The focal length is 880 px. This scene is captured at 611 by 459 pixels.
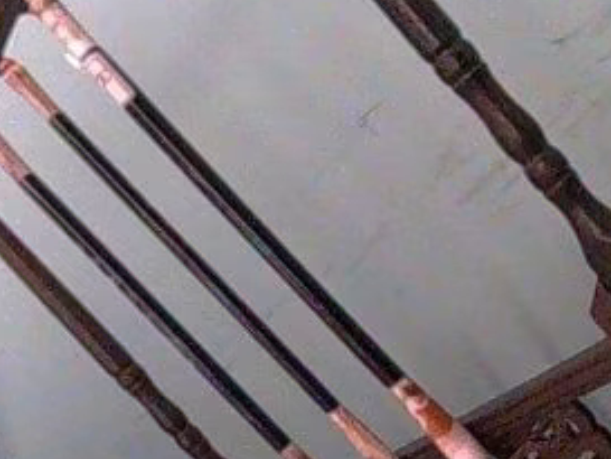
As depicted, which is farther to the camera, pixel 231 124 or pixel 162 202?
pixel 162 202

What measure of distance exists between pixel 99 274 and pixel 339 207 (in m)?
0.24

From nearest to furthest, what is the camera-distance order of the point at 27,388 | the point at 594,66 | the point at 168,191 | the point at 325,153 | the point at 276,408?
the point at 594,66
the point at 325,153
the point at 168,191
the point at 276,408
the point at 27,388

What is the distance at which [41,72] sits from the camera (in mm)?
535

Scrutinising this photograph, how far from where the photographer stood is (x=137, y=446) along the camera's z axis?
30.27 inches

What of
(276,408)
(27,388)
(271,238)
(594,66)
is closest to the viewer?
(271,238)

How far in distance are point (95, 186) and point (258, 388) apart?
0.17 meters

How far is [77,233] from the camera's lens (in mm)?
377

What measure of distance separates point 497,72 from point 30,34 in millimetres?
286

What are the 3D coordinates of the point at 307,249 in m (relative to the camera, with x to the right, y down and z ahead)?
(0.002, 0.012, 0.501)

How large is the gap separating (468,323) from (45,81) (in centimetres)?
27.9

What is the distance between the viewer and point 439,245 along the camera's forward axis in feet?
1.46

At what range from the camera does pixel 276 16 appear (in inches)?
16.81

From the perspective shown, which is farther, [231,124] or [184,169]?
[231,124]

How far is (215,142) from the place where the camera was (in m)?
0.49

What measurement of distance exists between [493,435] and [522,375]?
0.500 ft

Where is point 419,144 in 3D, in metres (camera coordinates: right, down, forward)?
(0.055, -0.040, 0.420)

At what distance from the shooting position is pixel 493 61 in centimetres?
37.2

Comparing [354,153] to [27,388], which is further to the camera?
[27,388]

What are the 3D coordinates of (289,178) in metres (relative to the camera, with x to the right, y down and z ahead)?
(-0.007, -0.027, 0.478)

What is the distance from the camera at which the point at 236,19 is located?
44.2 centimetres

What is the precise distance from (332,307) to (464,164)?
129 mm

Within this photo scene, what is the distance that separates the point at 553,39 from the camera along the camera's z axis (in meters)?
0.35
